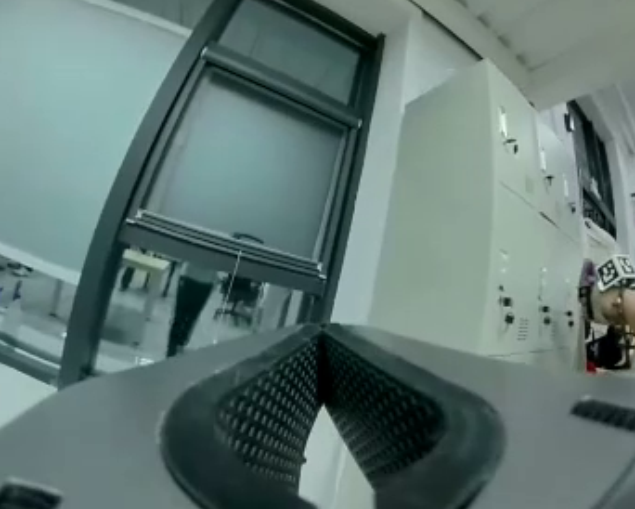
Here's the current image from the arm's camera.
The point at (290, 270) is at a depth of 47 in.
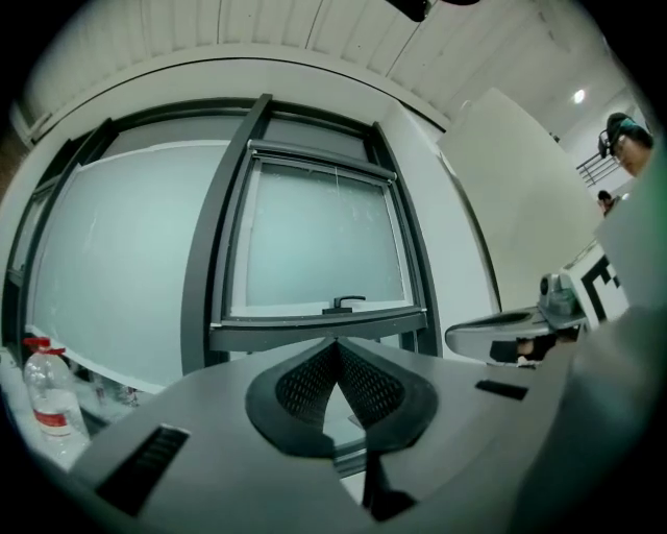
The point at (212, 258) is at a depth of 16 in.
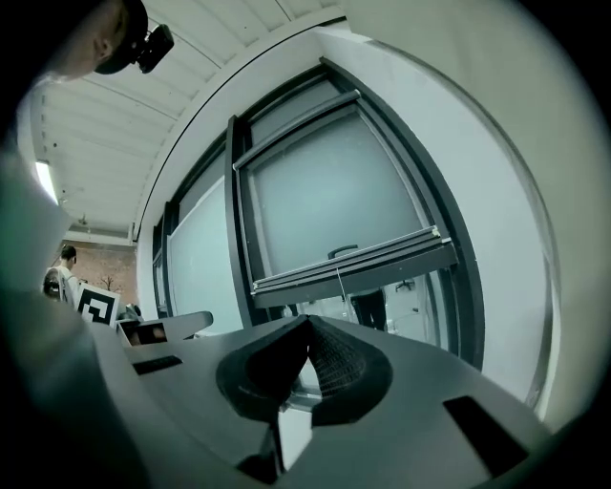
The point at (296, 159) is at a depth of 29 in.
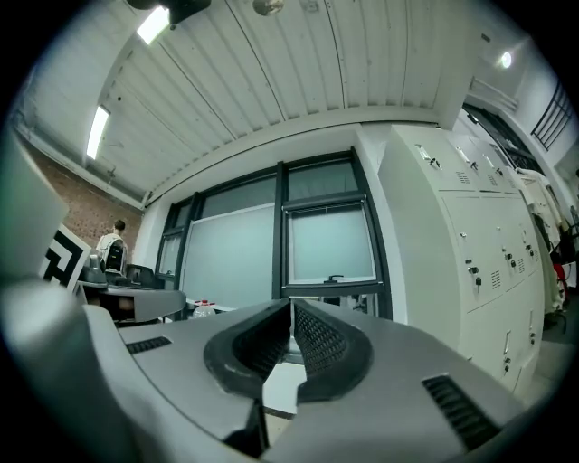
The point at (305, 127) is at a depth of 53 in.
